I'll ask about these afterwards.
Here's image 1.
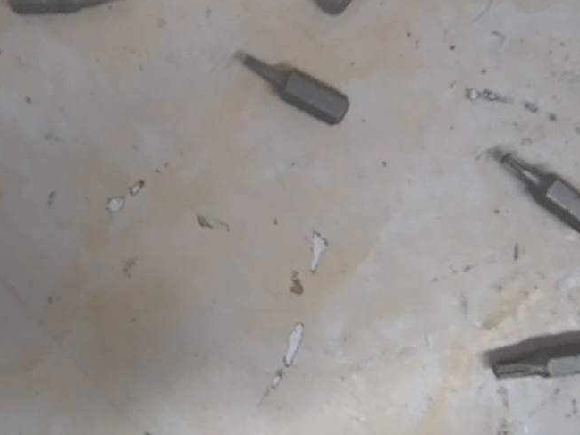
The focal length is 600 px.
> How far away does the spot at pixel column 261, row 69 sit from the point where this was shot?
The camera is 5.1 inches from the spot at pixel column 261, row 69.
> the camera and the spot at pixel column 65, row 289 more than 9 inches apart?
No.
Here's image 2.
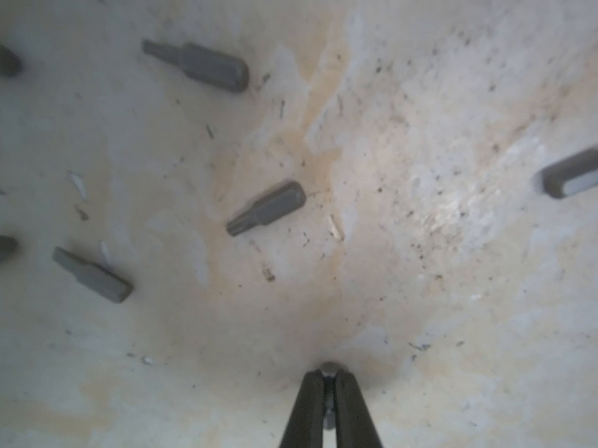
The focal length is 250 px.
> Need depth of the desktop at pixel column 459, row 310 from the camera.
3.0 inches, roughly.
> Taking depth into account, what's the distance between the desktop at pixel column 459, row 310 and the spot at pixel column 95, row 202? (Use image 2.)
About 4.6 inches.
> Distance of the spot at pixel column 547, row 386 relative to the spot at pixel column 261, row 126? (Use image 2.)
My estimate is 4.9 inches.
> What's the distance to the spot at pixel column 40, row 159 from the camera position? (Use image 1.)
It's 5.0 inches away.
